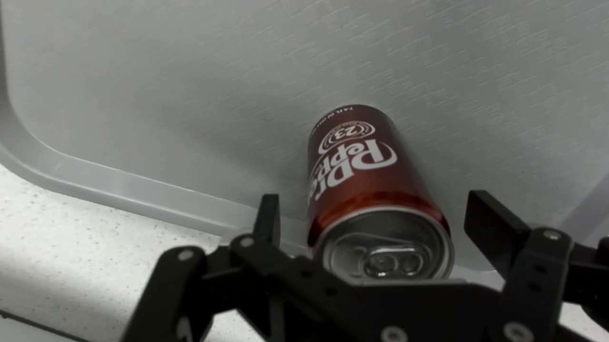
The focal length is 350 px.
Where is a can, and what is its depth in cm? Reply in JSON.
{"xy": [379, 233], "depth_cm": 13.1}
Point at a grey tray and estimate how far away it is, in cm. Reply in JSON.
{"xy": [174, 93], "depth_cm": 20.7}
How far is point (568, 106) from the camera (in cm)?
20.8
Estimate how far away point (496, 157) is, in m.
0.23
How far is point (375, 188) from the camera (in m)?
0.13
